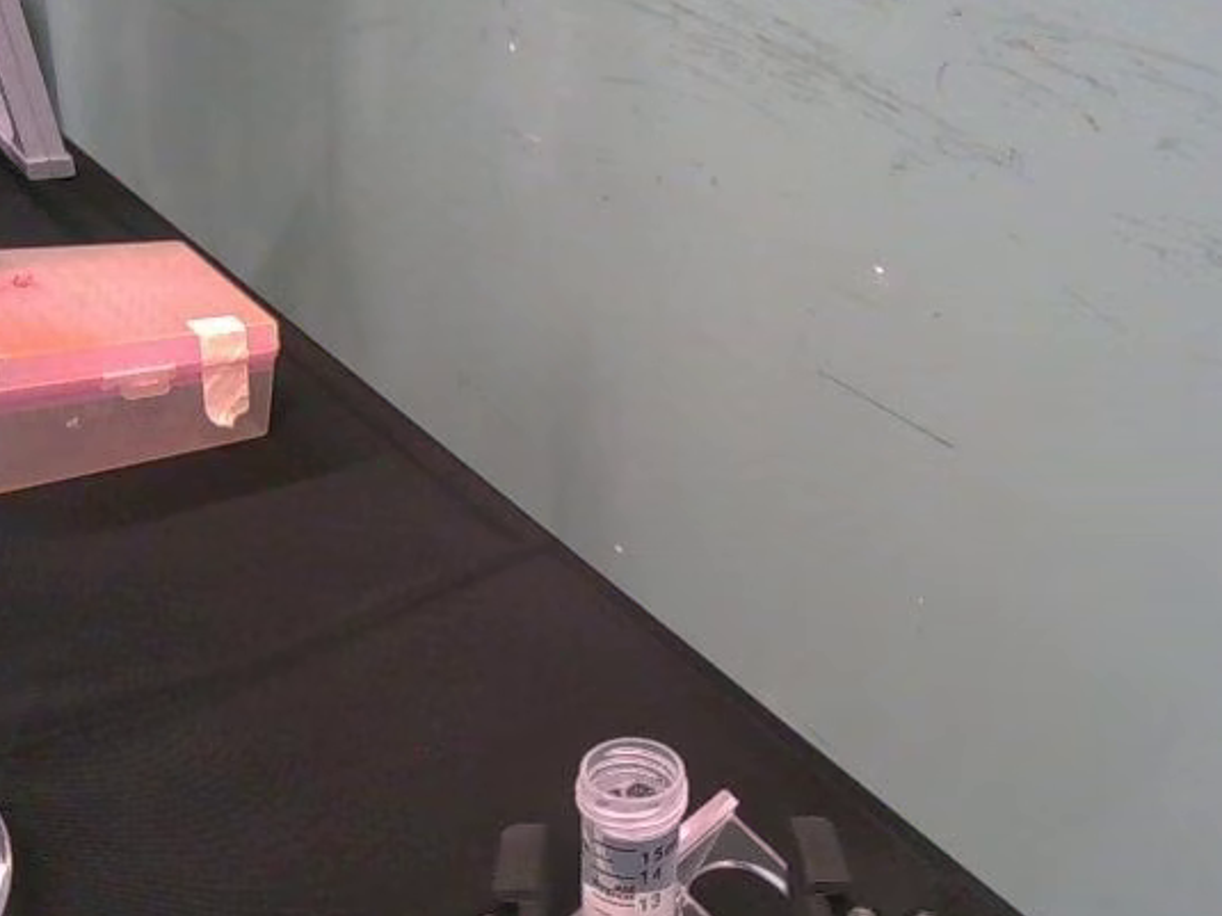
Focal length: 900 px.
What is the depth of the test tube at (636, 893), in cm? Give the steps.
Real size: about 1.6 cm
Endpoints: (583, 893), (679, 893)
Size in the image = 679 - 583 = 96 px
Depth = focal length * real size / size in the image = 900 * 1.6 / 96 = 15.0 cm
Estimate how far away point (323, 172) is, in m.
1.02
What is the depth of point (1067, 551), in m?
0.62
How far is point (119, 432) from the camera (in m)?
0.34
